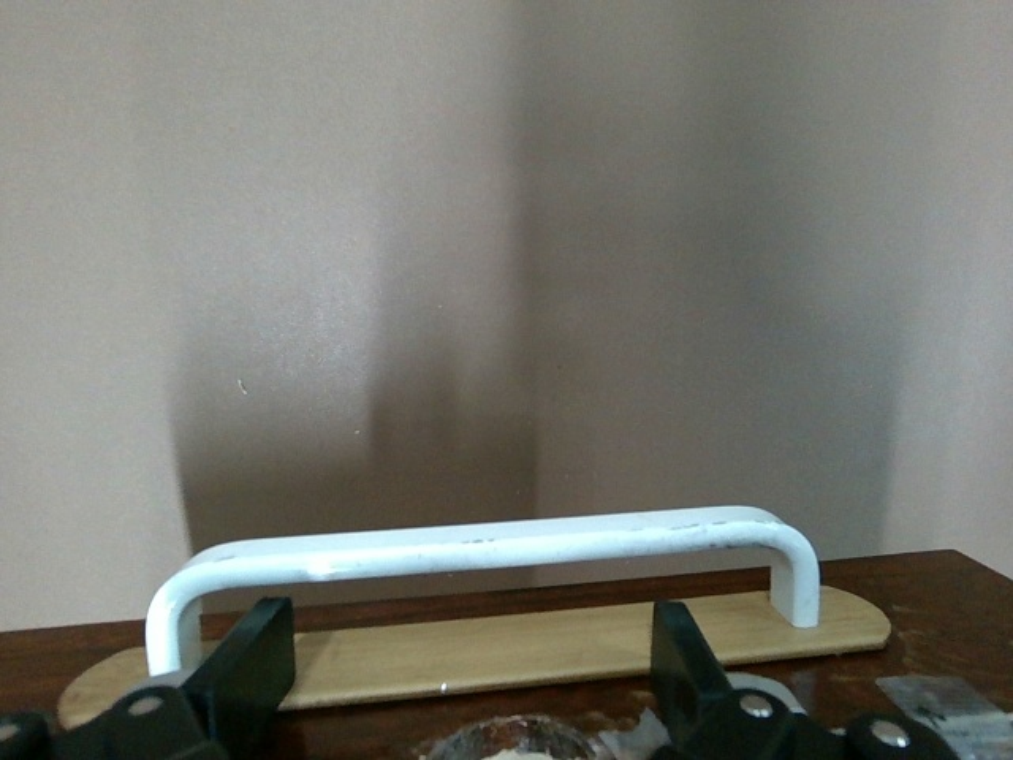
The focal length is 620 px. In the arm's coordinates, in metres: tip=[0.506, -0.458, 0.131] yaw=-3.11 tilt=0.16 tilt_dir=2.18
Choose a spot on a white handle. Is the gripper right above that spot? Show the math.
White handle: at (670, 531)
Where the gripper would land: (464, 451)
Offset right in the picture ~ 0.055 m
Offset up in the picture ~ 0.022 m (measured in the arm's xy plane; from this camera angle, the point appears below the landing spot)
Picture right, in the arm's axes = (cos(yaw), sin(yaw)) = (cos(-3.11), sin(-3.11)) = (-1.000, -0.032)
Picture up, in the arm's axes = (-sin(yaw), cos(yaw)) = (0.032, -1.000)
Move = offset right * picture right + offset up * picture up = 0.055 * (-1.000, -0.032) + 0.022 * (0.032, -1.000) = (-0.054, -0.024) m
Goal = tip + move = (0.506, -0.458) + (-0.054, -0.024) = (0.452, -0.482) m
Length of the move = sqrt((-0.054)**2 + (-0.024)**2) = 0.059 m
Lined up (within 0.02 m)? 0.059 >= 0.02, so no
